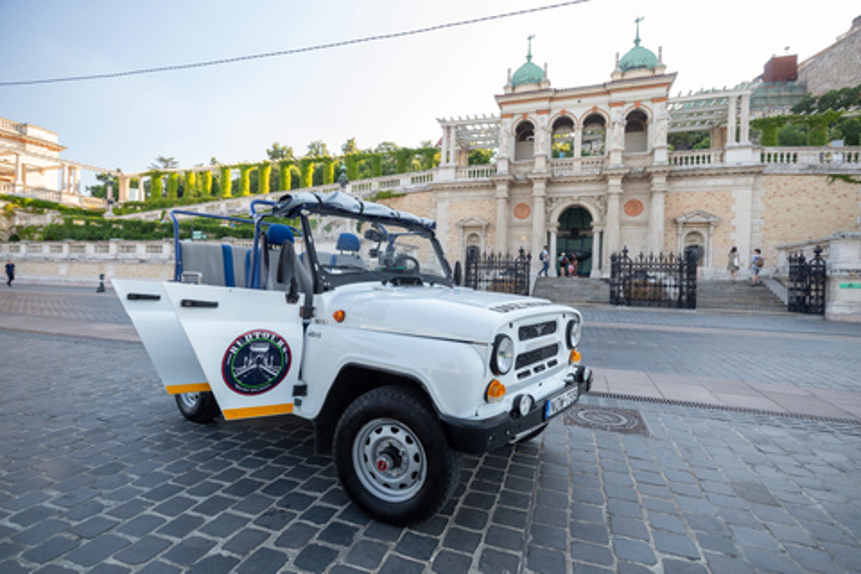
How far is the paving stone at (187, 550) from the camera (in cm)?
237.5
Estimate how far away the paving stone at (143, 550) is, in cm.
236.6
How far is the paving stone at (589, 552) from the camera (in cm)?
245.3
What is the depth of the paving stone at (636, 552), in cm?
248.3
